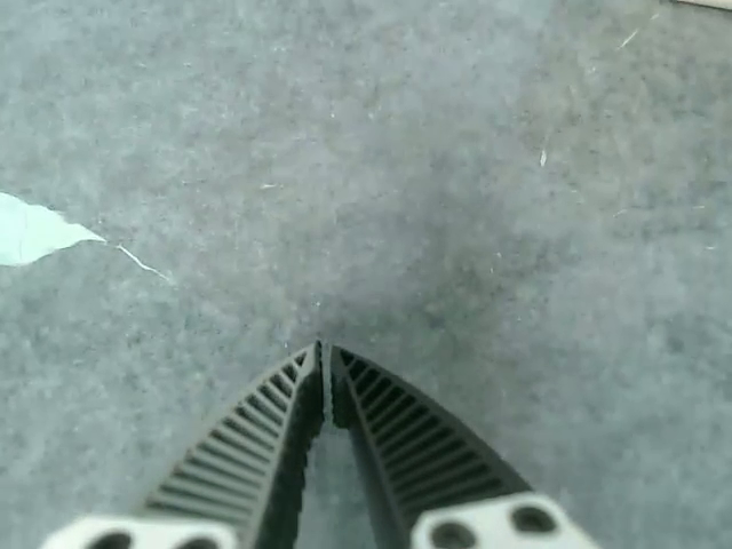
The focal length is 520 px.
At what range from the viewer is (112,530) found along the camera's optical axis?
2.80 inches

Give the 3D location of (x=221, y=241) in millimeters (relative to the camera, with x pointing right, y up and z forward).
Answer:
(-45, 11, 163)

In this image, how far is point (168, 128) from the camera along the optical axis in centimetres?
17.4

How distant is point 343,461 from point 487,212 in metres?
0.089

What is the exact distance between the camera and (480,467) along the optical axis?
3.41 inches

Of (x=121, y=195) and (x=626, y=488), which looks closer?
(x=626, y=488)

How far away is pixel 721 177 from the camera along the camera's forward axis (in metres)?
0.174

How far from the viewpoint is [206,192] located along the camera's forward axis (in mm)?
168

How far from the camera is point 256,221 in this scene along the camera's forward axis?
0.543 ft

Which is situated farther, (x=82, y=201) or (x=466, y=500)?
(x=82, y=201)

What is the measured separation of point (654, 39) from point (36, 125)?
0.219 m

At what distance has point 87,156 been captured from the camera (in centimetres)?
17.0

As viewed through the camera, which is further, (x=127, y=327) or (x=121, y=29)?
(x=121, y=29)

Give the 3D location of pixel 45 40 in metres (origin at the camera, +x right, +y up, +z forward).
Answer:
(-0.113, 0.083, 0.182)

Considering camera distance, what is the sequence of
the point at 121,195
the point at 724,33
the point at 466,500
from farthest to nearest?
1. the point at 724,33
2. the point at 121,195
3. the point at 466,500

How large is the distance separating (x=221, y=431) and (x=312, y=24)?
0.150 m

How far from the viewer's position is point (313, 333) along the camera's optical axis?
0.156 m

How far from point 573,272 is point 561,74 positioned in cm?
7.3

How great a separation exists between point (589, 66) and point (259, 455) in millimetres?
172

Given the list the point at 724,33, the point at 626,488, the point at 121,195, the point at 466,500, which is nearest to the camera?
the point at 466,500

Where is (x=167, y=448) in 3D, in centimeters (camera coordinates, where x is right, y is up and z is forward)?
(-5.6, -4.9, 14.6)

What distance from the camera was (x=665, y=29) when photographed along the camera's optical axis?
0.190 metres

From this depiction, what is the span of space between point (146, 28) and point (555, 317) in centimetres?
17.1
